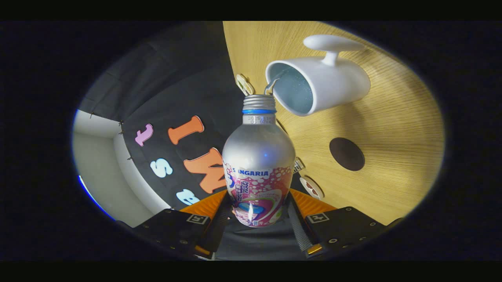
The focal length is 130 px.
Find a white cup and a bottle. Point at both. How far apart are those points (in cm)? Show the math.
White cup: pixel (323, 82), depth ≈ 8.4 cm
Bottle: pixel (259, 155), depth ≈ 9.0 cm
Difference across the image ≈ 8.8 cm
Depth difference = 9.0 − 8.4 = 0.6 cm
Total distance = √(difference across the image² + depth difference²) = √(8.8² + 0.6²) = 8.8 cm
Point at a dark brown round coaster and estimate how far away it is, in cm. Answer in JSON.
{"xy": [346, 151], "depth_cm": 19.7}
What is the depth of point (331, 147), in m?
0.239
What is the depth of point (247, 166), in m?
0.092
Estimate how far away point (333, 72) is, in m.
0.081
